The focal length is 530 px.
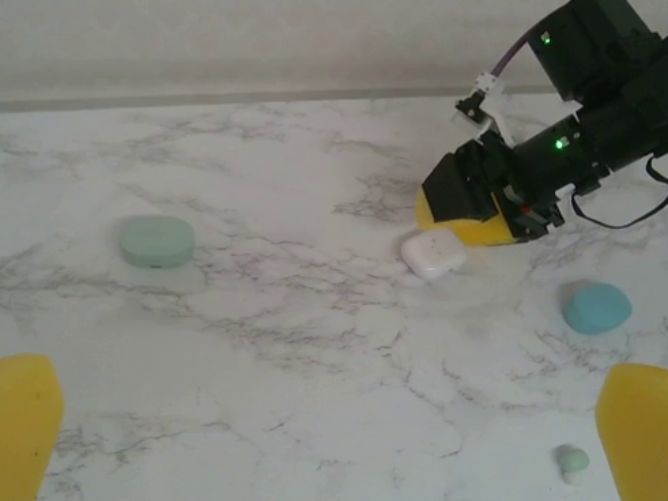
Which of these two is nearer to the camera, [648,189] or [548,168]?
[548,168]

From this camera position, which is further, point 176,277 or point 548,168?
point 176,277

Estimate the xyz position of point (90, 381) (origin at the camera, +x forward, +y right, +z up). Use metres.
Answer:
(0.372, -0.171, -0.092)

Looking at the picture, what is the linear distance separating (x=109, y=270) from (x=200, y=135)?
0.183 metres

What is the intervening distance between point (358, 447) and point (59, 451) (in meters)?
0.199

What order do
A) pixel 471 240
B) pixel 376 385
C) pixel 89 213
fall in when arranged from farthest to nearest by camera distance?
pixel 471 240 > pixel 89 213 > pixel 376 385

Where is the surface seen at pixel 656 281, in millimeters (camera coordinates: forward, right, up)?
(546, 329, -31)

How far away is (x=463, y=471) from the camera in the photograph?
388 mm

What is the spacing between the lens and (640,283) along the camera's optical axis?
0.538 metres

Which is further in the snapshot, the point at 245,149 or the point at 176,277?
the point at 245,149

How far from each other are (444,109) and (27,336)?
509 millimetres

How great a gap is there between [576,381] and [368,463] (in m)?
0.199

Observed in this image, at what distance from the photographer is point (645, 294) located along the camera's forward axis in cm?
53.0

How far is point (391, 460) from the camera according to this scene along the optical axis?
1.255 feet

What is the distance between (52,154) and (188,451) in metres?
0.308

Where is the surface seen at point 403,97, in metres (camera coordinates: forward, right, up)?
(0.669, 0.088, 0.195)

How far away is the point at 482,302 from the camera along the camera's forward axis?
0.483 metres

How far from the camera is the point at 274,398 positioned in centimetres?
39.2

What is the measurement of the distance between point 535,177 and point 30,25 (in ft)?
1.564

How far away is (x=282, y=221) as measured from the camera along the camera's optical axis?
0.495 m

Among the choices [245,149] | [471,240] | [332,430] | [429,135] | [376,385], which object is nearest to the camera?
[332,430]

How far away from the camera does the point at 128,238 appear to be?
42.3 centimetres

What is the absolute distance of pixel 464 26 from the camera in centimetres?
63.9
